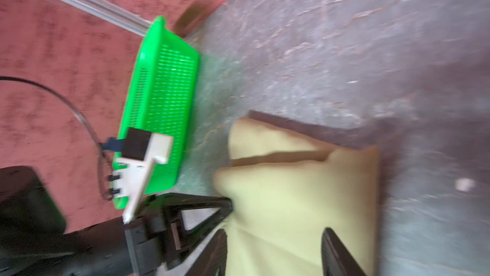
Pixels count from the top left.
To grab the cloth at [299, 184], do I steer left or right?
right
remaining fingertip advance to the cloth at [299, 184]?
7.0 cm
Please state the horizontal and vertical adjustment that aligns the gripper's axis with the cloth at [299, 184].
2.6 cm right, then 3.0 cm down
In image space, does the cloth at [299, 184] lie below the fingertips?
no
